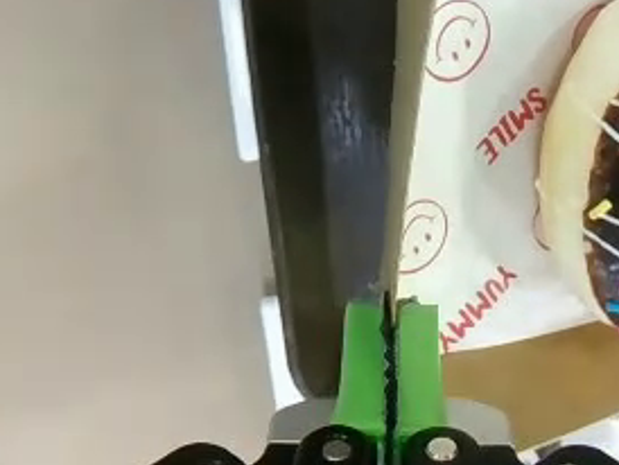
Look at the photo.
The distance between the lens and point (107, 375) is 58.8 cm.
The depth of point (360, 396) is 12.3 cm.
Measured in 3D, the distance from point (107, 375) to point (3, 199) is 15.3 cm.
